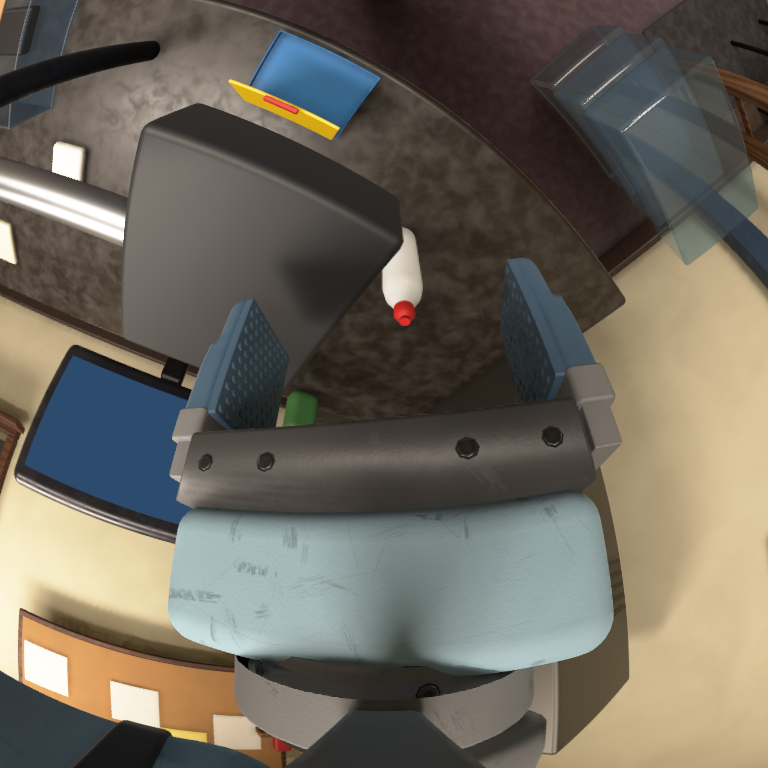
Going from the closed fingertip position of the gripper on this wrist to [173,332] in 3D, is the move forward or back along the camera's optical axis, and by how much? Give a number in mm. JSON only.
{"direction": "forward", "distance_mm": 33}

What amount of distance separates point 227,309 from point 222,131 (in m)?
0.086

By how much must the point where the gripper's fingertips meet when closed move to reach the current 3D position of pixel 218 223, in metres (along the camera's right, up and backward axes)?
(-0.066, 0.036, 0.017)

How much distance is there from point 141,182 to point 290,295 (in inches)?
3.41

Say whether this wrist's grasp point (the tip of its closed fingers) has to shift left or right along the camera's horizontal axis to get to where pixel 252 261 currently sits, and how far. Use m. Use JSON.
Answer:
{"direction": "left", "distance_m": 0.056}

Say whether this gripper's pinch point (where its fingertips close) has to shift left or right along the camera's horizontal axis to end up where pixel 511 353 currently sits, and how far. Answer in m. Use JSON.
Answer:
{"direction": "right", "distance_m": 0.048}

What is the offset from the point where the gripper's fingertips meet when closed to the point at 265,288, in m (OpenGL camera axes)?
(-0.054, 0.015, -0.013)

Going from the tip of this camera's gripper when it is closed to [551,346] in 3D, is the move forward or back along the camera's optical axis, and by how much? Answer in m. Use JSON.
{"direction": "back", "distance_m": 0.047}

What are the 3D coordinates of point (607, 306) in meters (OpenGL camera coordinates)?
(0.599, 0.208, -0.734)

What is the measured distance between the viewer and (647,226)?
117.6 centimetres

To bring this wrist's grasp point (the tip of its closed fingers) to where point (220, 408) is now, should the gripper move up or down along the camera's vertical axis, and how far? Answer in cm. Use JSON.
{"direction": "down", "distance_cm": 3.6}

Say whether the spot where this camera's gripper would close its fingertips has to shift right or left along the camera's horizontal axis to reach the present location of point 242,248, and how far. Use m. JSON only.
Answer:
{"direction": "left", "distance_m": 0.059}

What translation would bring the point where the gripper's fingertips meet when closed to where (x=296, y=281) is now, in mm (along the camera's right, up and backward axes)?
(-38, 17, -11)

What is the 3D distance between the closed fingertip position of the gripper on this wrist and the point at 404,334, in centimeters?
72.4

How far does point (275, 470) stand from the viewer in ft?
0.221

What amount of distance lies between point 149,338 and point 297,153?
13.5cm

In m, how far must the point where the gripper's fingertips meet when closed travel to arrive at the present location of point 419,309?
0.668

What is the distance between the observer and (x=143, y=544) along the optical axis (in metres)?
1.372

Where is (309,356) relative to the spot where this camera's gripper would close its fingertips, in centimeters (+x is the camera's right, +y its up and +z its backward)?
(-4.1, -1.3, -5.4)

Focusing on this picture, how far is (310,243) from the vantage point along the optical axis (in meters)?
0.123
